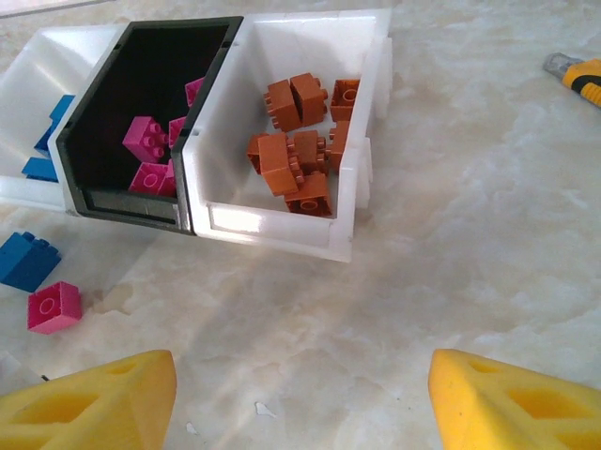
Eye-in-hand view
Starting at the pink lego at pixel [54, 307] in the picture, which horizontal direction leads toward the orange-brown brick at pixel [280, 169], left or right?
A. right
B. left
A
If I put my fingers on the right side of the orange-brown brick at pixel [280, 169], from the camera's view, are they between the orange-brown brick at pixel [280, 169] and the pink lego at pixel [54, 307]?
A. yes
B. no
B
To tow the blue lego at pixel [28, 258] further from the centre of the photo, which side of it should the rope be tied to, left or right?
A. left
B. right
A
Which of the image's two halves, right or left, should you print if you want the blue lego at pixel [28, 258] in the print?
A. right
B. left
B
